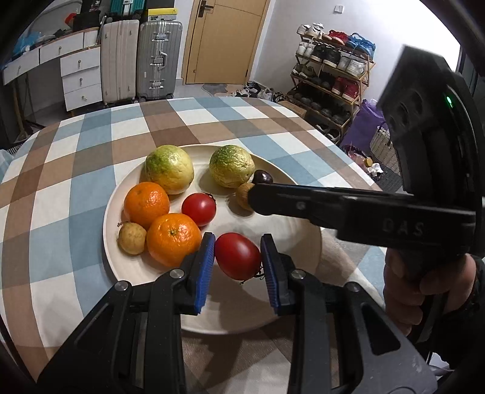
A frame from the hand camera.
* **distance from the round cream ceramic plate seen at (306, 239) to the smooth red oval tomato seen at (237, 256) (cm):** 9.4
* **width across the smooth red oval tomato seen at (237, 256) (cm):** 2.7
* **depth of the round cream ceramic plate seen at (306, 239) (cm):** 17.0
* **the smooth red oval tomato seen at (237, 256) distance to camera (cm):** 10.5
